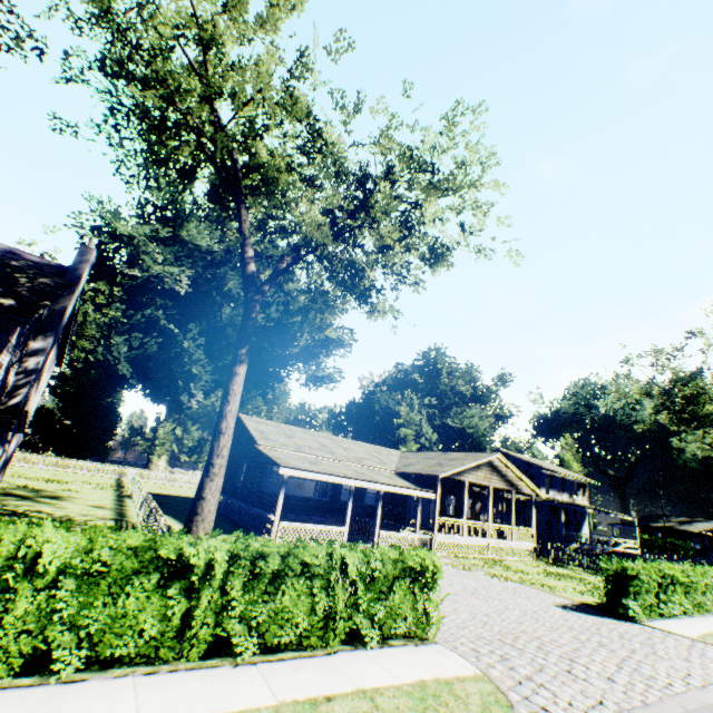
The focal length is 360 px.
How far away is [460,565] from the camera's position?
18.9 metres

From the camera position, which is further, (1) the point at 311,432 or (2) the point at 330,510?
(1) the point at 311,432

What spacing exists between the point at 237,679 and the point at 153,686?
3.82 feet

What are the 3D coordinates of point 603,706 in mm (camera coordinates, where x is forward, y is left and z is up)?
(6457, -4469, -6346)

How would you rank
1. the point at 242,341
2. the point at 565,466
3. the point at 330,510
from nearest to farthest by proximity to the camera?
the point at 242,341 < the point at 330,510 < the point at 565,466

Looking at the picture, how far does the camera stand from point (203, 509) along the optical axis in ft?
31.0

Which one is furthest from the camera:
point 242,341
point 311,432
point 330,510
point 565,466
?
point 565,466

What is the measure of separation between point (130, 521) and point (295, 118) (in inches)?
726

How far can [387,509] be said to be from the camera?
84.1ft

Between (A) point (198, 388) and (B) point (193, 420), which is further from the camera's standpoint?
(B) point (193, 420)

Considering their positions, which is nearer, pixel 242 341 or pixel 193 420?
pixel 242 341

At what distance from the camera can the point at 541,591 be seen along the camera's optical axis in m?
15.7

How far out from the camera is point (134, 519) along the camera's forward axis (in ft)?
55.6

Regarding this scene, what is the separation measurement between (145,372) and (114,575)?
4098 centimetres

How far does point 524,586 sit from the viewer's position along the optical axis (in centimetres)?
1606

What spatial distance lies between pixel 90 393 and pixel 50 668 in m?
57.2

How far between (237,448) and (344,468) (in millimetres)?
9113

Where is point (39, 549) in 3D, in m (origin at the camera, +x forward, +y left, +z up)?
(4.85, 4.31, -2.63)

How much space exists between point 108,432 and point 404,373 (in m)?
48.7

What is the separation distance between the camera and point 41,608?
4.83 metres

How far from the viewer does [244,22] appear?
1041cm

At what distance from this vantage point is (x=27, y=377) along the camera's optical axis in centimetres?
1558

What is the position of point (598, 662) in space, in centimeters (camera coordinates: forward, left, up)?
(838, -570, -719)
